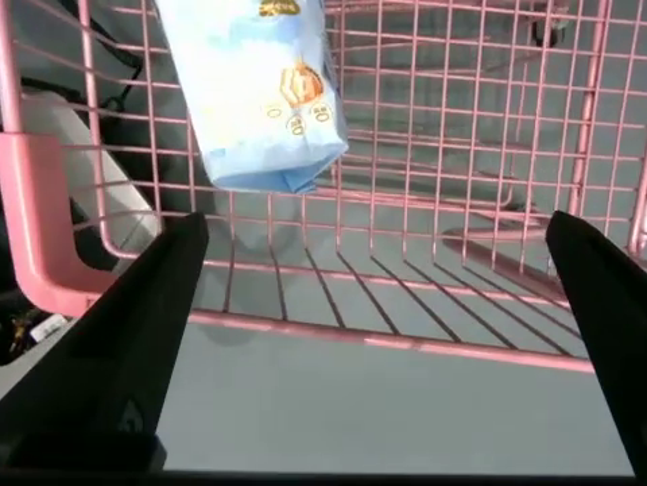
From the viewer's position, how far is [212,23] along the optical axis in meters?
0.189

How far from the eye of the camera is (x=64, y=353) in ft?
0.266

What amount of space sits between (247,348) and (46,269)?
0.804 meters

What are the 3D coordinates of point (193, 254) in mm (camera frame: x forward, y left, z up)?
(122, 36, -3)

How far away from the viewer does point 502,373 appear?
3.264 ft

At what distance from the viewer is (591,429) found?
3.417ft

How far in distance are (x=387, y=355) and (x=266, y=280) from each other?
319mm

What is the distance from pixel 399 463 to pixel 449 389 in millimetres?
237

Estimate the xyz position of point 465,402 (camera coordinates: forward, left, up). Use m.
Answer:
(1.020, -0.335, -0.378)

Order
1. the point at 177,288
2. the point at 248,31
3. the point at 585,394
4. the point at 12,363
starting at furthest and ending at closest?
the point at 585,394
the point at 12,363
the point at 248,31
the point at 177,288

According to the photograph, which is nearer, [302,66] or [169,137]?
[302,66]

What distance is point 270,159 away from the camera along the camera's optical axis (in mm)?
207

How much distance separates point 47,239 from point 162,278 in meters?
0.142

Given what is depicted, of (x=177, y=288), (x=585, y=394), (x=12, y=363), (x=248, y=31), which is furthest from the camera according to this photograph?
(x=585, y=394)

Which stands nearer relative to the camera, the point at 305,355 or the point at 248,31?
the point at 248,31

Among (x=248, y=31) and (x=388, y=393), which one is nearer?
(x=248, y=31)

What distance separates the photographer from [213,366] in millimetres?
994

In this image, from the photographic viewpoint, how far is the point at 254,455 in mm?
1069

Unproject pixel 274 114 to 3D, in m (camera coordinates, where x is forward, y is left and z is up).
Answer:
(0.200, 0.022, 0.058)

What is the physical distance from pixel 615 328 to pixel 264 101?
0.530 feet

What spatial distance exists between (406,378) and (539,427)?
14.28 inches

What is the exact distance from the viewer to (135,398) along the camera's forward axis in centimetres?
8.3

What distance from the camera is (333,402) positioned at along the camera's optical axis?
1.021 metres
